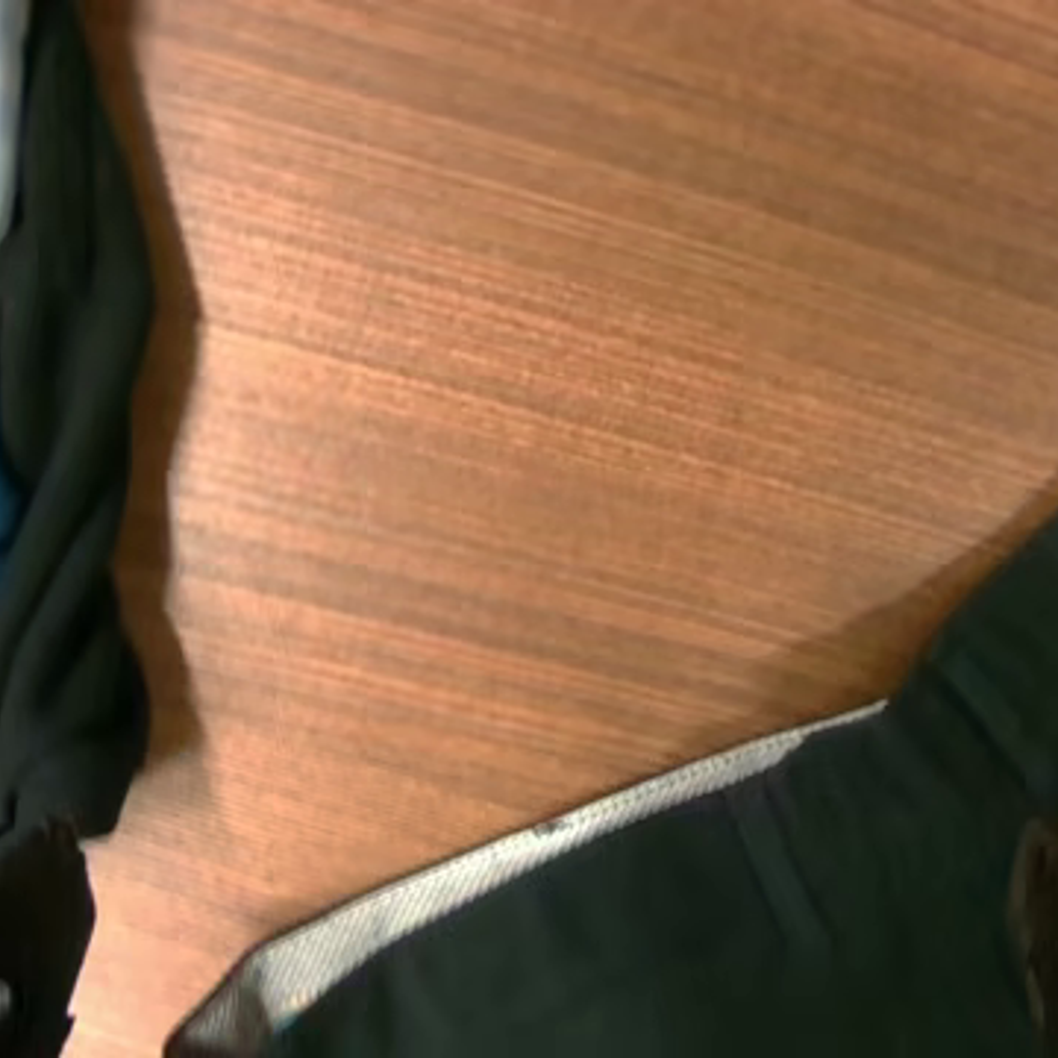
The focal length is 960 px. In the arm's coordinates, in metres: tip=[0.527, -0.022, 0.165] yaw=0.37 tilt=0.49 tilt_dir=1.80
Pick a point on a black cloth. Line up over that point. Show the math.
Black cloth: pixel (57, 709)
Where the gripper would land: (506, 669)
Error right in the picture ≈ -0.107 m
Error up in the picture ≈ -0.006 m
Picture right, in the arm's axes = (cos(yaw), sin(yaw)) = (cos(0.37), sin(0.37)) = (0.932, 0.362)
Picture up, in the arm's axes = (-sin(yaw), cos(yaw)) = (-0.362, 0.932)
Move = error right × picture right + error up × picture up = -0.107 × (0.932, 0.362) + (-0.006) × (-0.362, 0.932) = (-0.098, -0.044) m
Goal = tip + move = (0.527, -0.022) + (-0.098, -0.044) = (0.429, -0.066) m
Length of the move = √((-0.098)² + (-0.044)²) = 0.107 m
Already lined up (within 0.02 m)? 0.107 ≥ 0.02, so no
